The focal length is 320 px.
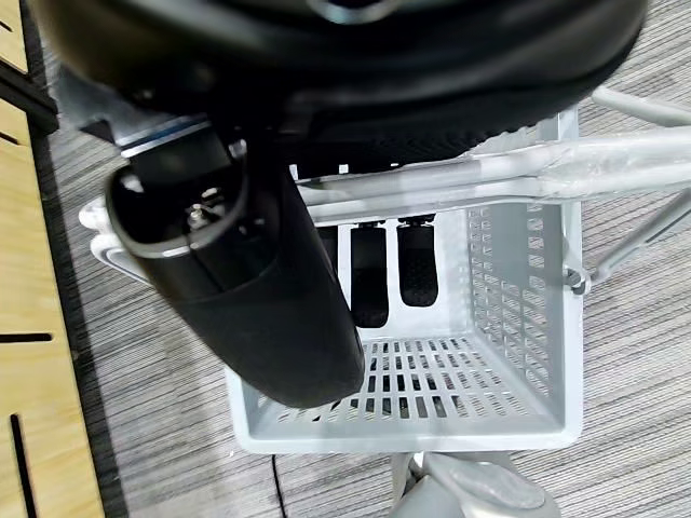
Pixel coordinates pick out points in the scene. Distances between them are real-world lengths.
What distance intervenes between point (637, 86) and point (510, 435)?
0.647 meters

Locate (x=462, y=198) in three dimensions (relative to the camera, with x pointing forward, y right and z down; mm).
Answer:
(93, 33, -20)

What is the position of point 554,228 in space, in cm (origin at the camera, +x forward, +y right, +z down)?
(25.0, 15.9, -3.1)

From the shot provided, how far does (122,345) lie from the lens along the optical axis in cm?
71.6

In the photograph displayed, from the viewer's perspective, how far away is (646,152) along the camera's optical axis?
3.47 inches

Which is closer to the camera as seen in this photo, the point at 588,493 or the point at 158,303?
the point at 588,493

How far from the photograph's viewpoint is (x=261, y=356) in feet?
0.235

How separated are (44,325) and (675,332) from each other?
1.078m

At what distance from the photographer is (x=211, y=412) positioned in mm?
648

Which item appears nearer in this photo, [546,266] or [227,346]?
[227,346]

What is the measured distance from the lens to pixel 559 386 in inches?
10.16

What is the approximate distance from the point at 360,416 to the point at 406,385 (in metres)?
0.067

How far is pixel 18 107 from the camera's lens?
0.748 metres

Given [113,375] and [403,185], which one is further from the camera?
[113,375]

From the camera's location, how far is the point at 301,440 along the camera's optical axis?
0.921 feet

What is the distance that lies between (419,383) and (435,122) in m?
0.327

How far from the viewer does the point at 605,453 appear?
1.630 ft
